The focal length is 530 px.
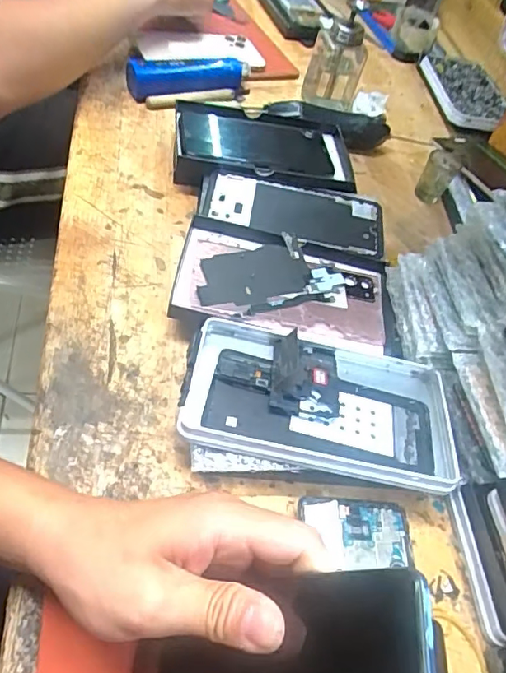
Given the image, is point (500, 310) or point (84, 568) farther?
point (500, 310)

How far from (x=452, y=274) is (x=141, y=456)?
0.842 feet

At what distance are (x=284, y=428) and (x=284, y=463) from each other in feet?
0.082

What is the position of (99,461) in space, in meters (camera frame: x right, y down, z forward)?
(-0.098, 0.080, 0.337)

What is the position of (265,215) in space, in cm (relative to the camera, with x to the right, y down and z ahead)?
(1.1, -10.6, 46.2)

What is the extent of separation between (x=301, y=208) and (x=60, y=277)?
0.707 feet

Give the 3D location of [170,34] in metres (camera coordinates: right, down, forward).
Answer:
(-0.097, -0.354, 0.618)

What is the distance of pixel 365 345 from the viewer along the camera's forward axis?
415mm

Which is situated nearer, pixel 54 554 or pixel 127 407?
pixel 54 554

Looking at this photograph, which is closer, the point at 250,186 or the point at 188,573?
the point at 188,573

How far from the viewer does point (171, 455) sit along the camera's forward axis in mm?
351

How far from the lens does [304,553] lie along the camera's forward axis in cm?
23.0

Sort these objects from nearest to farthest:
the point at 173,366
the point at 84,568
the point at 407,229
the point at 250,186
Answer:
the point at 84,568
the point at 173,366
the point at 250,186
the point at 407,229

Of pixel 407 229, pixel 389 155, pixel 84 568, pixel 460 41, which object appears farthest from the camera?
pixel 460 41

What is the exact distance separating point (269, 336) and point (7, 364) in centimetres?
94.9

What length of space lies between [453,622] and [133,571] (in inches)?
8.48

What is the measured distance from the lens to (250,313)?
0.407m

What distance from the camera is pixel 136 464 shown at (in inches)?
13.50

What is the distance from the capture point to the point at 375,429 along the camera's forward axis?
36.2 centimetres

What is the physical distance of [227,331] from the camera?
1.298ft

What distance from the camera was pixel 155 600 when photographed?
0.219 meters

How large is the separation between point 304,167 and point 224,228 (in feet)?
0.404

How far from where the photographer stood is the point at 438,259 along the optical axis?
402 millimetres
